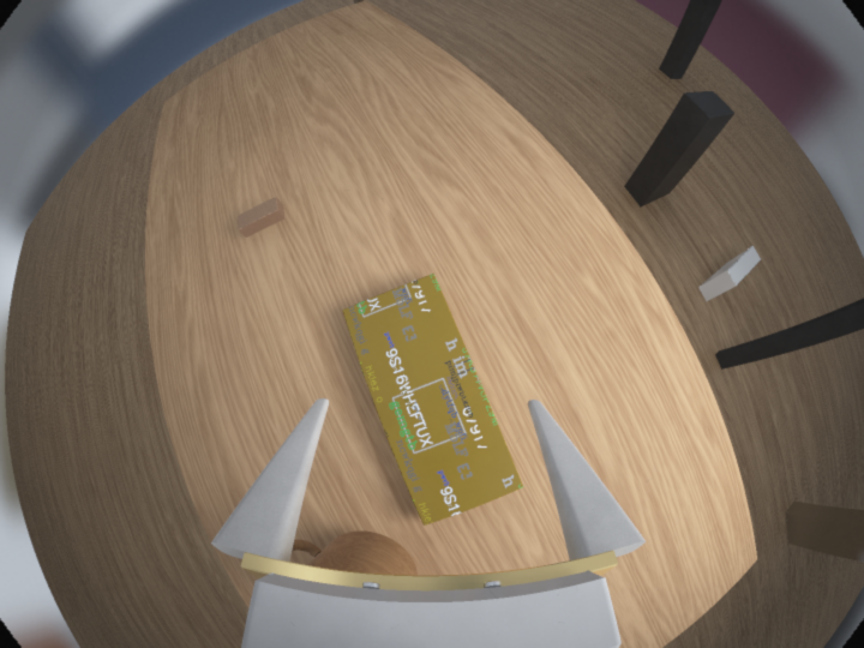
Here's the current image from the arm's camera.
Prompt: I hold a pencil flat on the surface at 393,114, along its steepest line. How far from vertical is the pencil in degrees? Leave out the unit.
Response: 90

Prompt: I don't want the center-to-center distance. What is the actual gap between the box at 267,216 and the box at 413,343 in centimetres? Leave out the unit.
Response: 14.4

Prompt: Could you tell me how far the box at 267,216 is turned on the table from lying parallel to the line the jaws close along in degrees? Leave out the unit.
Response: 20

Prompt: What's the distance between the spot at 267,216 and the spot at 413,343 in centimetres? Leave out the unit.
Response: 21.5

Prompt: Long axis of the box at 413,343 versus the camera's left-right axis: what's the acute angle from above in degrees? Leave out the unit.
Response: 68

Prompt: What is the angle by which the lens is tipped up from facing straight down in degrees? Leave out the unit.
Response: 15

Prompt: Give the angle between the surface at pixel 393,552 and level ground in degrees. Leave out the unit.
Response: 89

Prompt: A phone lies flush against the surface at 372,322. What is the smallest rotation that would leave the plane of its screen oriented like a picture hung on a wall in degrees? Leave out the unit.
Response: 90

